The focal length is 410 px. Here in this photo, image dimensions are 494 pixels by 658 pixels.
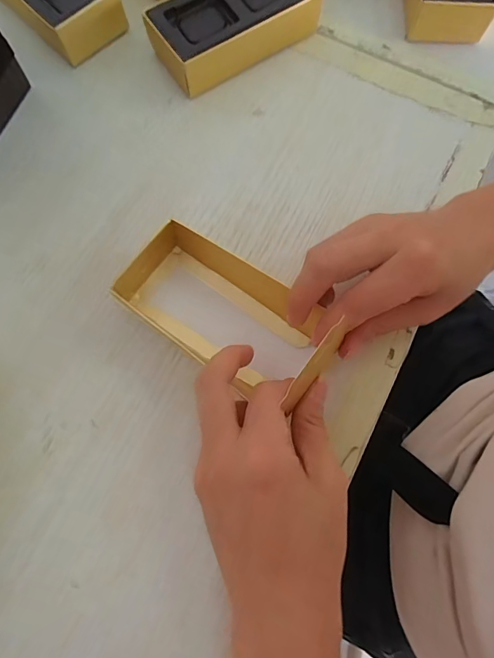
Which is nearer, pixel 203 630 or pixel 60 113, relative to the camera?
pixel 203 630

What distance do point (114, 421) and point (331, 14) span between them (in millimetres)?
337

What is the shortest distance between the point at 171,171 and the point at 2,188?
4.59 inches

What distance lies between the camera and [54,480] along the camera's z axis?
0.775ft

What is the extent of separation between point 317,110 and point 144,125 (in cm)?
12.5

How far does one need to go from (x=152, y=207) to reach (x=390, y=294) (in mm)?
168

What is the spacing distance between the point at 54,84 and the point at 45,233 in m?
0.12

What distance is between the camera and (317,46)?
30.0 cm

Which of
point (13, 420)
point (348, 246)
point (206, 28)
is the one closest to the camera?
point (348, 246)

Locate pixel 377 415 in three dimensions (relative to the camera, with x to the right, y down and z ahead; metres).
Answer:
(0.078, 0.051, 0.241)

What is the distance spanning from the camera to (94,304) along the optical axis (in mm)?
256

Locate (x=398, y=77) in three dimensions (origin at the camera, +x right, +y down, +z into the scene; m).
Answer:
(0.113, -0.189, 0.293)

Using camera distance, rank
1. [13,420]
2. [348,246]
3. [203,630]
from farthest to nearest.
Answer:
1. [13,420]
2. [203,630]
3. [348,246]

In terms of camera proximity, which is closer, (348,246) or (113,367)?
(348,246)

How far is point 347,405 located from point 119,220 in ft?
0.62

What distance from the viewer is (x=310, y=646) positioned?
0.17 meters

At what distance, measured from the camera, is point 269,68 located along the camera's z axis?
0.964 ft

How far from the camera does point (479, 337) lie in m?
0.40

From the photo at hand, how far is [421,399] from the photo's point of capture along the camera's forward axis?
1.323 feet

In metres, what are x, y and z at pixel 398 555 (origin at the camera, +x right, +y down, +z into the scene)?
(0.127, 0.189, 0.343)

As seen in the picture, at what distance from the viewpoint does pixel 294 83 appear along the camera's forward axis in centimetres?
29.2

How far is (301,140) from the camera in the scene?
285 mm

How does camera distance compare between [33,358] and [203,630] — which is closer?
[203,630]
